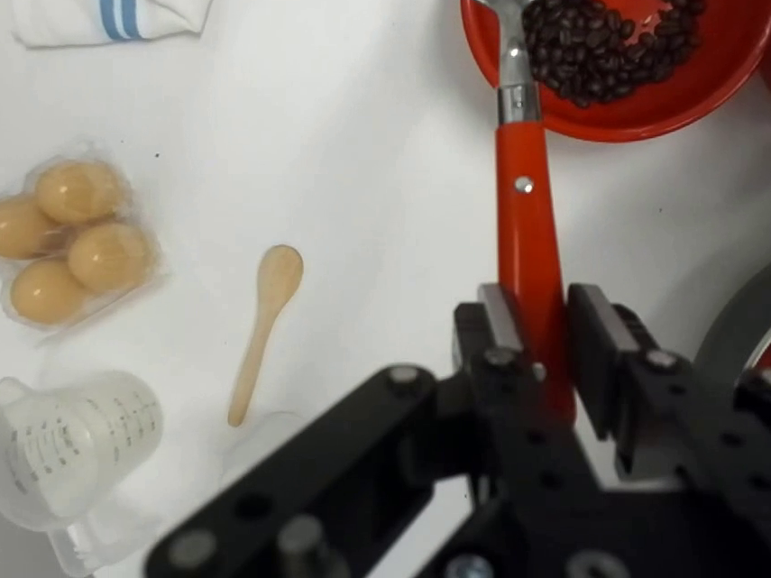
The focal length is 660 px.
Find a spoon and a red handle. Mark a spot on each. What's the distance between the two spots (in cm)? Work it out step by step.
Spoon: at (281, 265), depth ≈ 44.5 cm
Red handle: at (529, 252), depth ≈ 17.1 cm
Gap across the image ≈ 12.0 cm
Depth gap = 44.5 - 17.1 = 27.4 cm
Total distance = sqrt(gap across the image^2 + depth gap^2) = sqrt(12.0^2 + 27.4^2) = 29.9 cm
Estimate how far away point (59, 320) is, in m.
0.431
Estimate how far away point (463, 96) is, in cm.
41.5
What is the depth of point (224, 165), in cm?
45.0
